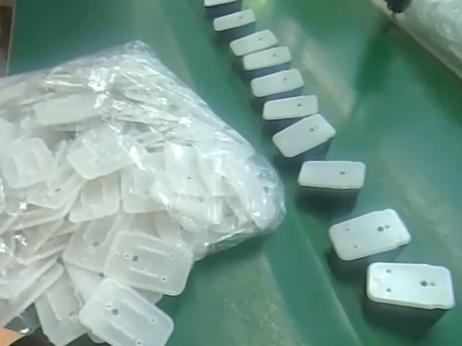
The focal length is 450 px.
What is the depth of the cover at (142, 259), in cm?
37.6
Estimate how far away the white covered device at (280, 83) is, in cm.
62.4
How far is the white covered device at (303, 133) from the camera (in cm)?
54.8
